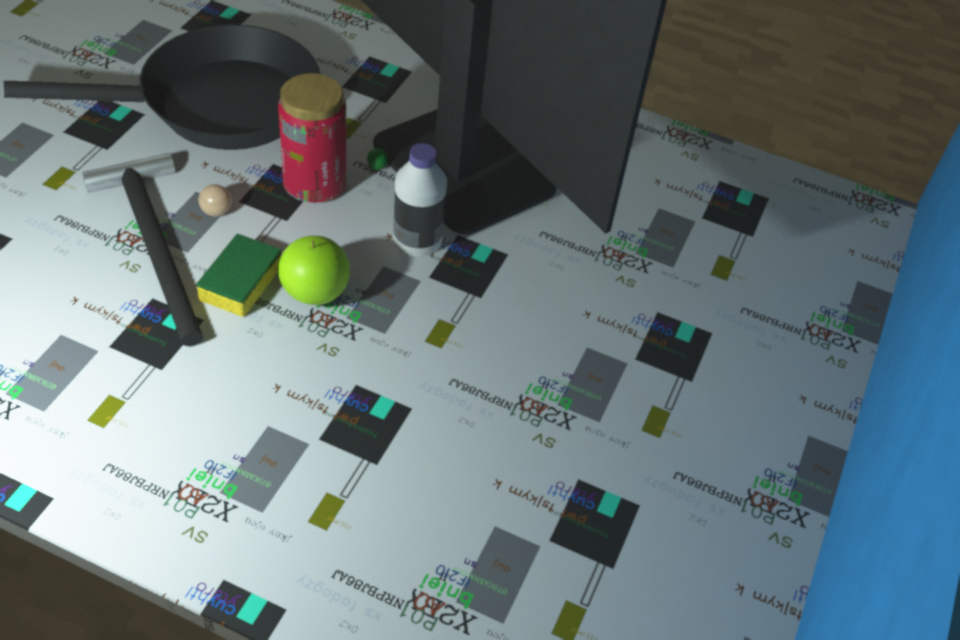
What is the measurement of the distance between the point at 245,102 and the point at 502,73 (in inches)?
16.26

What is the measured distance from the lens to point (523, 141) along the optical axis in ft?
4.476

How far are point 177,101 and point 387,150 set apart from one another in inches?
11.86

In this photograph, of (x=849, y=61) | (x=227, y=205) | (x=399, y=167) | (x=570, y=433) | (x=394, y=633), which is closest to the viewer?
(x=394, y=633)

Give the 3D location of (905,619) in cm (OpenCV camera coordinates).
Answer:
(26.7, 18.8, 71.1)

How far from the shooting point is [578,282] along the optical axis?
4.594 feet

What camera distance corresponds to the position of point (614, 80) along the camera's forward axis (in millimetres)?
1173

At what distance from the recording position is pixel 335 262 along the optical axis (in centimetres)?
129.7

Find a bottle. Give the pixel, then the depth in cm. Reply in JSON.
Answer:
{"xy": [419, 203], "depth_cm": 133.6}

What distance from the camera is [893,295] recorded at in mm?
1421

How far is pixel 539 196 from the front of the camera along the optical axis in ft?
4.857

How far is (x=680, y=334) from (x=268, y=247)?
0.503 metres

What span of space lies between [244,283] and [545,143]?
0.386 metres

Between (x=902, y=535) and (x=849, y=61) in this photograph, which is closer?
(x=902, y=535)

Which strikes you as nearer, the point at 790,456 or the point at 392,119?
the point at 790,456

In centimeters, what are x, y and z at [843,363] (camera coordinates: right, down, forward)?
(43.3, 5.2, 135.2)

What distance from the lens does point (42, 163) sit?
4.775 feet

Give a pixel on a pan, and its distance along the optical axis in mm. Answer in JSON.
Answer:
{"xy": [203, 84], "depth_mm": 1578}

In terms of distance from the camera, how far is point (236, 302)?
1.302 m
